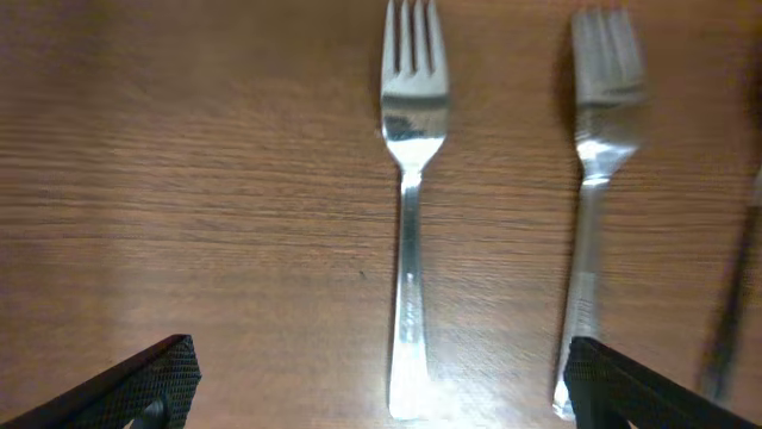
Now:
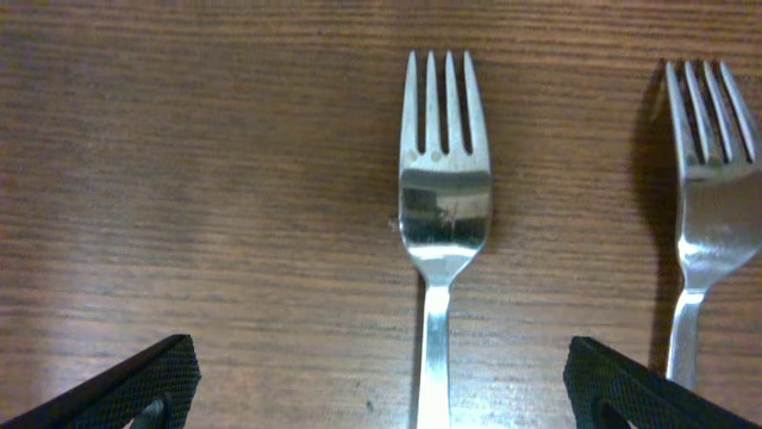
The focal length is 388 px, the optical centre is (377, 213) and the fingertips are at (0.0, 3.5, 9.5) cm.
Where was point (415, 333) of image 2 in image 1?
[395, 217]
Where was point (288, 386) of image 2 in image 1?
[300, 259]
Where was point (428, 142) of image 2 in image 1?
[401, 65]
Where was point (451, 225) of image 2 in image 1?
[419, 128]
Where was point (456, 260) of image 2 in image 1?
[424, 154]
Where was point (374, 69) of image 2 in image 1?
[363, 15]
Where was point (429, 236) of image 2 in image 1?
[403, 134]
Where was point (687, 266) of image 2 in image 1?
[586, 160]
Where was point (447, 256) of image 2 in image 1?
[417, 151]
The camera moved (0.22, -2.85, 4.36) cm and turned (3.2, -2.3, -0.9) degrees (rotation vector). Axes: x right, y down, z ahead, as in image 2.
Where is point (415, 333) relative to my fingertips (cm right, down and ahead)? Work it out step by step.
Match in image 1: (395, 217)
Lens distortion: small
Without the rotation = (395, 217) rotated by (-3.2, 2.3, 0.9) degrees = (410, 239)
Disparity in y = 239 - 333 = -94 px
Pixels from centre = 239 - 213 = 26 px
Depth = (focal length * move down - pixels from centre * move ahead) / disparity = (388 * (-2.85) - 26 * 4.36) / (-94) = (-1105.8 - 113.36) / (-94) = -1219.16 / (-94) = 13.0 cm
Right of the camera = (x - centre x) * depth / focal length = (415 - 377) * 13.0 / 388 = 1.3 cm
Down from the camera = (y - centre y) * depth / focal length = (333 - 213) * 13.0 / 388 = 4.0 cm
Offset = (right, down, depth) - fingertips = (1.3, 4.0, 13.0) - (0.0, 3.5, 9.5) = (1.3, 0.5, 3.5) cm
Is that point where the fingertips would close? no
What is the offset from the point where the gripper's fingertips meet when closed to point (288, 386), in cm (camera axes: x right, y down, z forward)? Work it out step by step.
Match in image 1: (300, 259)
Lens distortion: small
Without the rotation = (300, 259) rotated by (-3.2, 2.3, 0.9) degrees = (315, 280)
Disparity in y = 280 - 386 = -106 px
Pixels from centre = 280 - 213 = 67 px
Depth = (focal length * move down - pixels from centre * move ahead) / disparity = (388 * (-2.85) - 67 * 4.36) / (-106) = (-1105.8 - 292.12) / (-106) = -1397.92 / (-106) = 13.2 cm
Right of the camera = (x - centre x) * depth / focal length = (288 - 377) * 13.2 / 388 = -3.0 cm
Down from the camera = (y - centre y) * depth / focal length = (386 - 213) * 13.2 / 388 = 5.9 cm
Offset = (right, down, depth) - fingertips = (-3.0, 5.9, 13.2) - (0.0, 3.5, 9.5) = (-3.0, 2.4, 3.7) cm
Is that point where the fingertips would close? no
